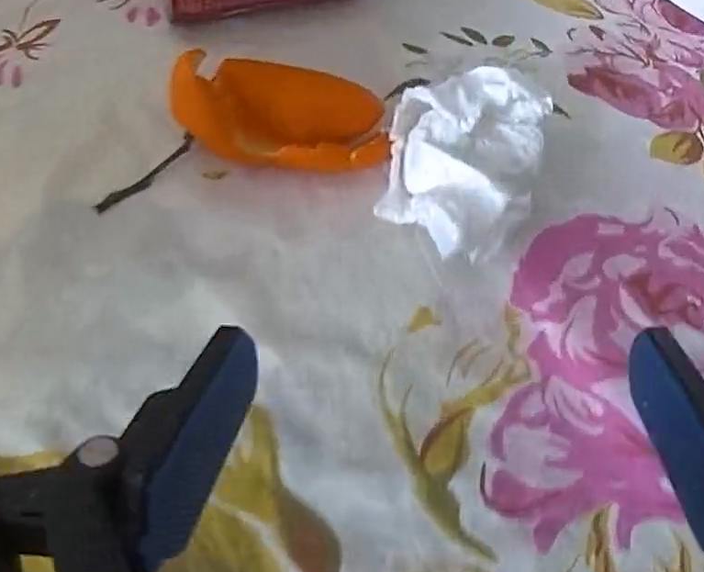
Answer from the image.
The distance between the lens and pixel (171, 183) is 6.9 in.
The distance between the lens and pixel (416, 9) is 9.0 in.
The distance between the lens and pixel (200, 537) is 5.3 in.
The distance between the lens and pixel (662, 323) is 6.9 in.
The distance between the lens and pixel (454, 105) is 6.2 in.
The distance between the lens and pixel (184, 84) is 5.9 in.
